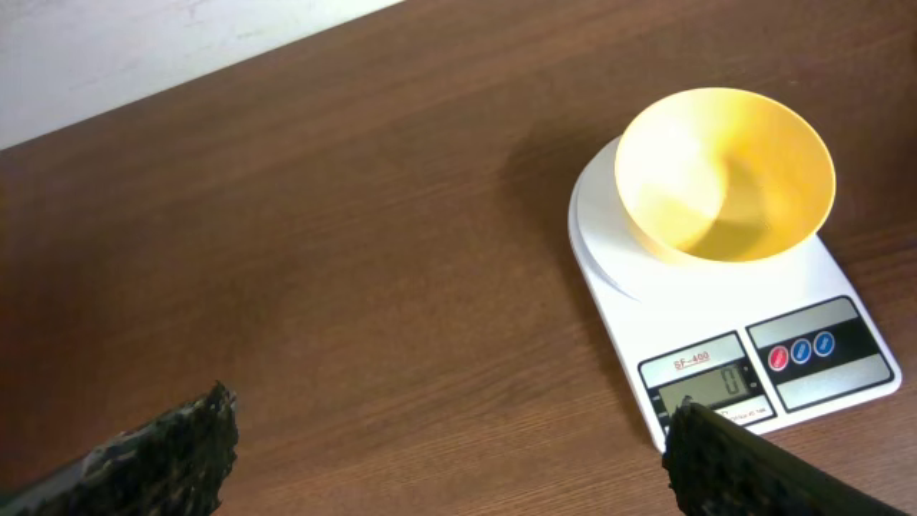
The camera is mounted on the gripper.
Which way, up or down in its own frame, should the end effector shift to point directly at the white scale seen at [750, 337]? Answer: Down.
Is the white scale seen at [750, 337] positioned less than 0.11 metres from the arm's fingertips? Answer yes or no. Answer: no
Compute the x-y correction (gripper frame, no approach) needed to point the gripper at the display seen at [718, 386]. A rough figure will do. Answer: Right 0.16 metres and down 0.13 metres.
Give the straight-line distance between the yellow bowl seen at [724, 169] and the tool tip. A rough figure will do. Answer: roughly 0.30 metres
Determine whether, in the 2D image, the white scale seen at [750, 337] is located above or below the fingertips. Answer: Above.
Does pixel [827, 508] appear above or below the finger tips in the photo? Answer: Below.
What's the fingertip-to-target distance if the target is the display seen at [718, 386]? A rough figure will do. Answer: Roughly 0.26 metres.
